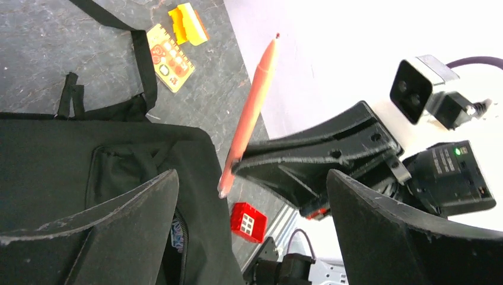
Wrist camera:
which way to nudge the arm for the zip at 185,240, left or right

Looks like left.

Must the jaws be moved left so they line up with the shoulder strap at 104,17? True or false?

true

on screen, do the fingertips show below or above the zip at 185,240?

The fingertips appear above the zip at 185,240 in the photo.

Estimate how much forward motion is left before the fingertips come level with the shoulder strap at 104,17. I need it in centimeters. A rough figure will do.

Estimated 32 cm.

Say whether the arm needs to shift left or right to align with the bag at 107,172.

I'm going with left.

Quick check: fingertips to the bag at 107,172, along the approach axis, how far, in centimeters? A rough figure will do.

Still 6 cm.

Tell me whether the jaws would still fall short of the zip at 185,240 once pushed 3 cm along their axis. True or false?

false

